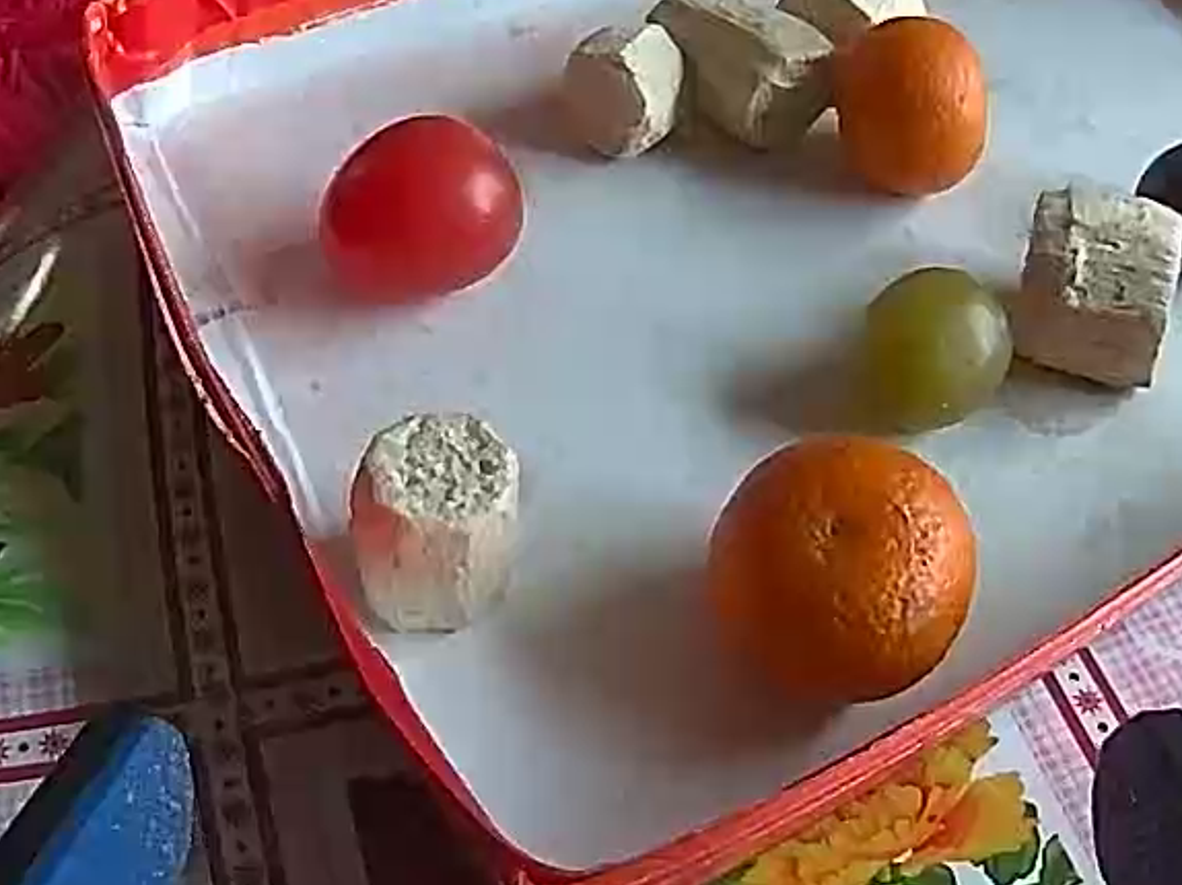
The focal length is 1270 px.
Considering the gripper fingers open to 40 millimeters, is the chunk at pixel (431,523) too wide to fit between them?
nope
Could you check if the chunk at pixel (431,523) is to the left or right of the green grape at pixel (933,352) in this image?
left
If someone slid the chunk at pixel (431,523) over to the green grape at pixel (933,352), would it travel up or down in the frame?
up
